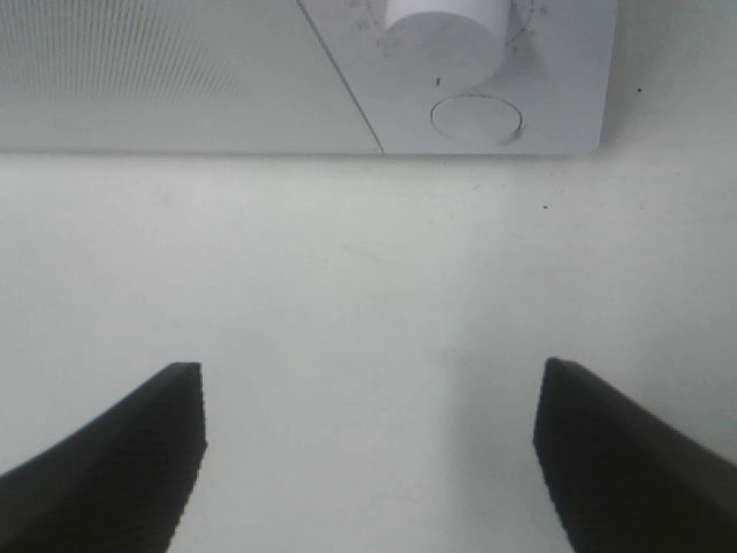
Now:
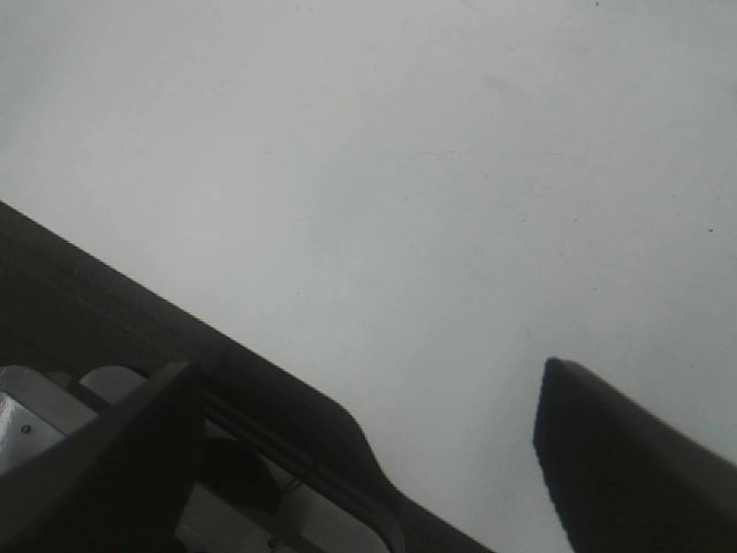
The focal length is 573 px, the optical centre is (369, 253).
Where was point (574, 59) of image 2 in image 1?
[533, 294]
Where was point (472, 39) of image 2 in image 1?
[386, 303]
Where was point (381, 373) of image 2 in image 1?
out of view
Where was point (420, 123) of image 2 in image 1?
[351, 447]
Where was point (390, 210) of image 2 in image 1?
out of view
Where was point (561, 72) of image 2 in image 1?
[522, 317]
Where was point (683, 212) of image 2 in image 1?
out of view
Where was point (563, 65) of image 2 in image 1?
[521, 306]
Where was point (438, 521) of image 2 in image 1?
out of view
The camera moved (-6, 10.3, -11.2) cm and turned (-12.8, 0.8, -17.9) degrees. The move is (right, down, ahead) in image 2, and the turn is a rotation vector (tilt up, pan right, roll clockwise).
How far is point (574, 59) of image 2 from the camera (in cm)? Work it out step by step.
In image 1: (533, 294)
Lens distortion: small
Without the rotation = (533, 294) rotated by (12.8, -0.8, 17.9) degrees = (524, 215)
Shift in y = 215 - 59 = 156 px
Pixels from centre = 215 - 253 = -38 px
Depth = (focal length * move down - pixels from centre * move ahead) / shift = (573 * 10.3 - (-38) * (-11.2)) / 156 = (5901.9 - 425.6) / 156 = 5476.3 / 156 = 35.1 cm
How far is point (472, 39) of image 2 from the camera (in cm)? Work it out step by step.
In image 1: (386, 303)
Lens distortion: small
Without the rotation = (386, 303) rotated by (12.8, -0.8, 17.9) degrees = (382, 178)
Shift in y = 178 - 39 = 139 px
Pixels from centre = 178 - 253 = -75 px
Depth = (focal length * move down - pixels from centre * move ahead) / shift = (573 * 10.3 - (-75) * (-11.2)) / 139 = (5901.9 - 840) / 139 = 5061.9 / 139 = 36.4 cm
